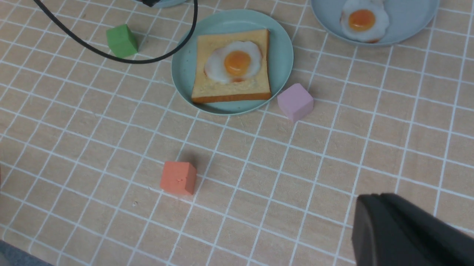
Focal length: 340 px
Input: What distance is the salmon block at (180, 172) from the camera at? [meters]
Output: 0.433 m
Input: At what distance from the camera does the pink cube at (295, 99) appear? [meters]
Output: 0.448 m
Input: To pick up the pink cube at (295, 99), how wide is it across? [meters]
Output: 0.042 m
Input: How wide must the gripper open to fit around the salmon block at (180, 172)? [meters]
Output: 0.044 m
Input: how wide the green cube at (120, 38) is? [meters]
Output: 0.042 m
